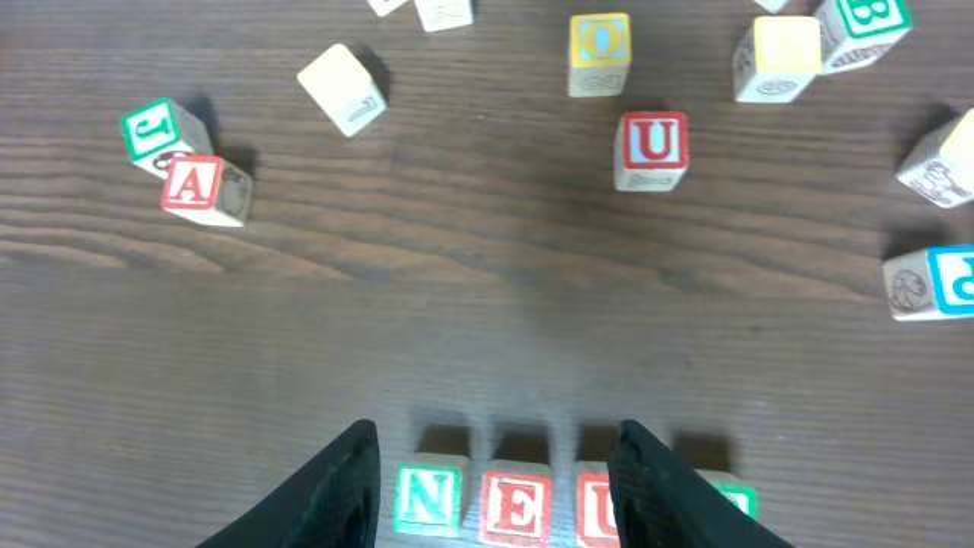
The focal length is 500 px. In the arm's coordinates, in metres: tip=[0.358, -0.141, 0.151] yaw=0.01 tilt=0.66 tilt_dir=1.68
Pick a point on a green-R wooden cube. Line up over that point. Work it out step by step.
Green-R wooden cube: pixel (434, 477)
Where the gripper would land: (511, 405)
Offset right in the image ≈ -0.033 m
Offset up in the image ≈ -0.030 m
Image right, in the arm's axes = (cos(yaw), sin(yaw)) = (cos(0.01), sin(0.01)) = (1.000, 0.010)
Image up, in the arm's axes = (-sin(yaw), cos(yaw)) = (-0.010, 1.000)
Move = offset right · image right + offset up · image up = -0.033 · (1.000, 0.010) + (-0.030) · (-0.010, 1.000) = (-0.033, -0.030) m
Target = tip + move = (0.358, -0.141) + (-0.033, -0.030) = (0.325, -0.171) m
Distance to move = √((-0.033)² + (-0.030)²) = 0.045 m
Already lined up (within 0.02 m)? 0.045 ≥ 0.02, so no
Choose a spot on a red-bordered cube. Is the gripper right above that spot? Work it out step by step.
Red-bordered cube: pixel (207, 189)
Where the gripper would land: (511, 405)
Offset right in the image ≈ -0.157 m
Offset up in the image ≈ 0.109 m
Image right, in the arm's axes = (cos(yaw), sin(yaw)) = (cos(0.01), sin(0.01)) = (1.000, 0.010)
Image up, in the arm's axes = (-sin(yaw), cos(yaw)) = (-0.010, 1.000)
Move = offset right · image right + offset up · image up = -0.157 · (1.000, 0.010) + 0.109 · (-0.010, 1.000) = (-0.158, 0.107) m
Target = tip + move = (0.358, -0.141) + (-0.158, 0.107) = (0.200, -0.034) m
Distance to move = √((-0.158)² + 0.107²) = 0.191 m
Lined up (within 0.02 m)? 0.191 ≥ 0.02, so no
